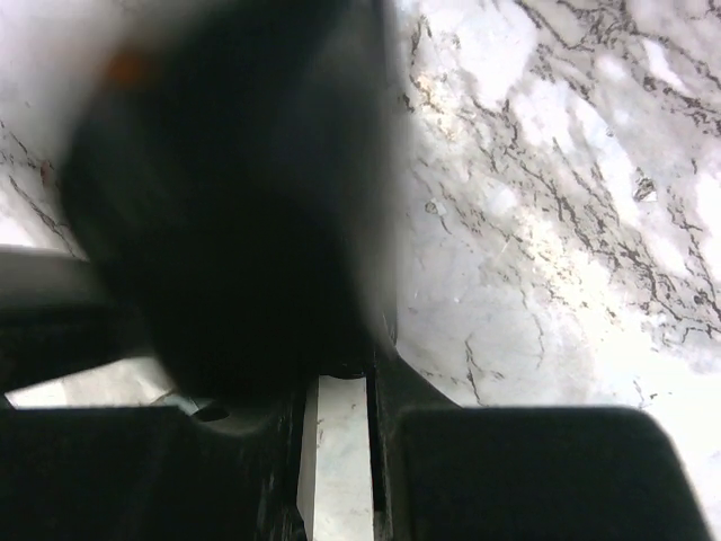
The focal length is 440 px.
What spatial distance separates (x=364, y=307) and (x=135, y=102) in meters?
0.119

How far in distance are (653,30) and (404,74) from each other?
78 mm

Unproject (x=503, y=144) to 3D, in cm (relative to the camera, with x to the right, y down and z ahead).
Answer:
(4.8, -4.4, 15.0)

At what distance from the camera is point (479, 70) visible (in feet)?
0.484

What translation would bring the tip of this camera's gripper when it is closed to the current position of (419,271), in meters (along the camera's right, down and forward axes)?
(0.027, -0.020, 0.014)

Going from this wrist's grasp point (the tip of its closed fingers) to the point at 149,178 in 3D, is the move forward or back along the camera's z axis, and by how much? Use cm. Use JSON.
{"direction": "forward", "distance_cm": 2.5}

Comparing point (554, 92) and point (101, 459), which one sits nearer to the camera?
point (101, 459)

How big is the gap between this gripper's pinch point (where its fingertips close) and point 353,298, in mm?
17

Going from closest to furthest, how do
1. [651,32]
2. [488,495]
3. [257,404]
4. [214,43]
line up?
[488,495] → [257,404] → [651,32] → [214,43]

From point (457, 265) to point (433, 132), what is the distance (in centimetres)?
4.8

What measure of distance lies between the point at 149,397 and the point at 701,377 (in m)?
0.216

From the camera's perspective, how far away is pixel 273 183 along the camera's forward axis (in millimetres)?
163

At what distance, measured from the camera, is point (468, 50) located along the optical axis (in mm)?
147

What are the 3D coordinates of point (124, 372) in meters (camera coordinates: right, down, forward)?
(-0.106, 0.044, 0.194)

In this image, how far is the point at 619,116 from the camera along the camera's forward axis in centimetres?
14.2

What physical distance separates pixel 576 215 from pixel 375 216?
2.71 inches

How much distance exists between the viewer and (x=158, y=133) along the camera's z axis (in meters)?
0.170

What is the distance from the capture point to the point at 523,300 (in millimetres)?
158

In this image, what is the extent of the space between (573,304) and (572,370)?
24mm

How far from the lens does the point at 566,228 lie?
0.151 meters

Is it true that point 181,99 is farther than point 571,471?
Yes

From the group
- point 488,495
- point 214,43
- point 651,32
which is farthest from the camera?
point 214,43

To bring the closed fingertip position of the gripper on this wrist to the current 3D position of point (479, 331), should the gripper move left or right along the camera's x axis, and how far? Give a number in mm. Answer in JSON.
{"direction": "right", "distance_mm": 49}

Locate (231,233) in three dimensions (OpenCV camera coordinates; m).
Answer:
(-0.050, -0.015, 0.169)

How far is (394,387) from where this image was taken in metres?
0.089

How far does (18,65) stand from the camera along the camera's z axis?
0.179 m

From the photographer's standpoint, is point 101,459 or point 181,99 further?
point 181,99
